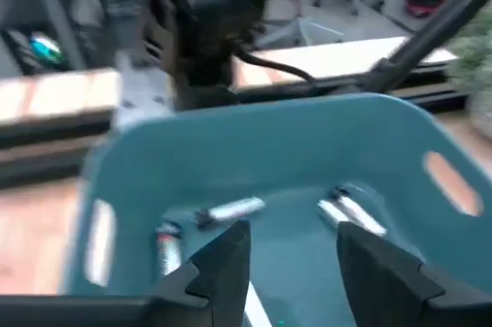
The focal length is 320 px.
With respect to the AA battery near (237,209), the fingertips show up on the right side of the frame.
Direction to move the gripper sideways, away from the silvery cylindrical battery near (168,231): right.
